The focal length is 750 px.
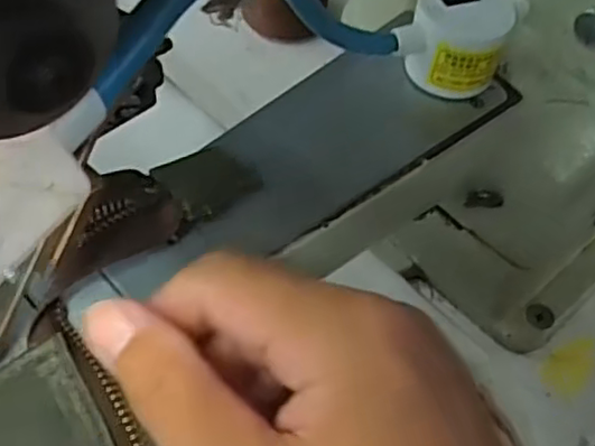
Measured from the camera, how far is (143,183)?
0.801ft

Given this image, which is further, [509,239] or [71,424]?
[509,239]

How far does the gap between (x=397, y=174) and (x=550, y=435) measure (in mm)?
169

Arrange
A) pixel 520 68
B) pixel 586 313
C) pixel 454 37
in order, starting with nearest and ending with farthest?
pixel 454 37 < pixel 520 68 < pixel 586 313

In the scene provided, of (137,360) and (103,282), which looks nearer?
(137,360)

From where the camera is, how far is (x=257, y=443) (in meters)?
0.18

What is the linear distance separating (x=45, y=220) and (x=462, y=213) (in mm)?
278

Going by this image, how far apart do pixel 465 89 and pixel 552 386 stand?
188 mm

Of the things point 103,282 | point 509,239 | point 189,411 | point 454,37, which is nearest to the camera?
point 189,411

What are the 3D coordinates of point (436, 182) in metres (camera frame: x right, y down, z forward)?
(0.054, -0.016, 0.292)

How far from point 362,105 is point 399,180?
3.6 cm

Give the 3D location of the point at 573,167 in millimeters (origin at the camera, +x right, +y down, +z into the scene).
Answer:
(115, -23, 313)

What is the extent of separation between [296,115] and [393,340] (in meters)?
0.13

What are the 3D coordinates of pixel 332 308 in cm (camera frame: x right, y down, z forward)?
(0.8, 2.0, 17.9)

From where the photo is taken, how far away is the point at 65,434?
197 mm

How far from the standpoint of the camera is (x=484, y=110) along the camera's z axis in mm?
290

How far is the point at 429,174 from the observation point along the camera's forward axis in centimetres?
28.3

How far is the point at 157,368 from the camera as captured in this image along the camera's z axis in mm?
187

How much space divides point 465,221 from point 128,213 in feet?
0.63

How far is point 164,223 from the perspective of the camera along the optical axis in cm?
23.3

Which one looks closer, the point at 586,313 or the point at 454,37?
the point at 454,37

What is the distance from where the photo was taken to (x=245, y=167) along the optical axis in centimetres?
26.1

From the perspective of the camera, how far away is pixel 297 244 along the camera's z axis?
0.833 ft
